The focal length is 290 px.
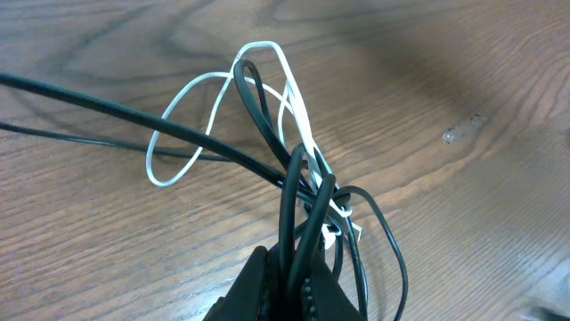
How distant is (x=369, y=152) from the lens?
313 mm

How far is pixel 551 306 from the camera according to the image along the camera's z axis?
349 mm

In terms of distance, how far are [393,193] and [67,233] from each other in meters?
0.300

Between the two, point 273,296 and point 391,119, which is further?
point 391,119

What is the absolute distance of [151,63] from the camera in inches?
10.35

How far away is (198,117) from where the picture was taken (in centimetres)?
26.7

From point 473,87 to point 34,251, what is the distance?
0.490m

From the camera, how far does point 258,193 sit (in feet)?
0.887

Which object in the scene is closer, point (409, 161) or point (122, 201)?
point (122, 201)

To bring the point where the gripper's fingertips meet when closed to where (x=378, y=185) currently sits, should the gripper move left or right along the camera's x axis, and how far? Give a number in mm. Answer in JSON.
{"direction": "right", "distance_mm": 99}

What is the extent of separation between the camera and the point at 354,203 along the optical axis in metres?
0.297

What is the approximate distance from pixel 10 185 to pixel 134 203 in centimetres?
8.7

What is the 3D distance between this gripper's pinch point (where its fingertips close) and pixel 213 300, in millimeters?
181

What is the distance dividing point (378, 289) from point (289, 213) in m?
0.243

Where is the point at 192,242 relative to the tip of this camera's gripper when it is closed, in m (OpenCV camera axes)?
(-0.080, 0.036, 0.152)

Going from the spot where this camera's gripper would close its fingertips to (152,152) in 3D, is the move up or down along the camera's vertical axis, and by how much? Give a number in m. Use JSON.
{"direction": "up", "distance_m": 0.041}

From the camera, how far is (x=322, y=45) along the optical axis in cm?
32.0

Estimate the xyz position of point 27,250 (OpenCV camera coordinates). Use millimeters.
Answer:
(-193, 66, 213)

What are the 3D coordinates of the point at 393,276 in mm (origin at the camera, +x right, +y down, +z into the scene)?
(109, 119, 296)

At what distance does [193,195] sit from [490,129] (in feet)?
1.218

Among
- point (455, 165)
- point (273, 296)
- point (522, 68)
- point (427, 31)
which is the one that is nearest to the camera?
point (273, 296)

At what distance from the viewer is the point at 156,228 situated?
0.241 meters

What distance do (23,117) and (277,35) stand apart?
9.26 inches

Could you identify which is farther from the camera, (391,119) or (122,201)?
(391,119)

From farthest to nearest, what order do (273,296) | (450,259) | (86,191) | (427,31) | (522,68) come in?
1. (522,68)
2. (427,31)
3. (450,259)
4. (86,191)
5. (273,296)

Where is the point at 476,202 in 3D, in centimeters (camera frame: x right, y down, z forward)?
(22.6, 5.0, 34.4)

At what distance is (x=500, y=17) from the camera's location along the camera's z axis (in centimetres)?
41.8
